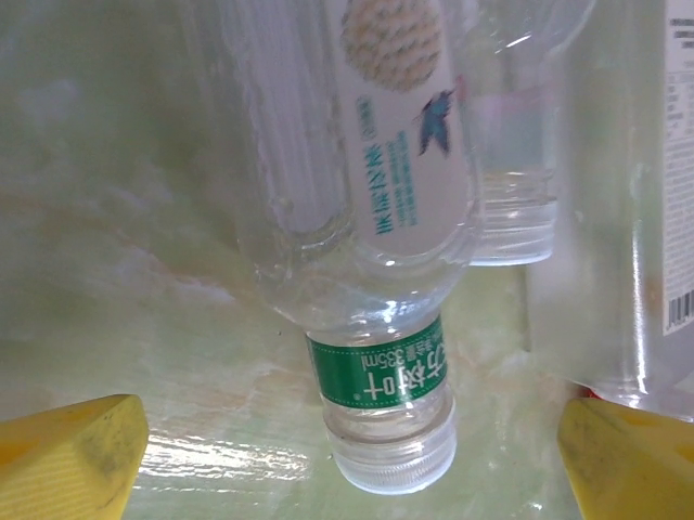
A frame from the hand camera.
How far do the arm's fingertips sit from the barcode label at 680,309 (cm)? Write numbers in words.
fifteen centimetres
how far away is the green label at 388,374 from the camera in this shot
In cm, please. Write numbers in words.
eleven centimetres
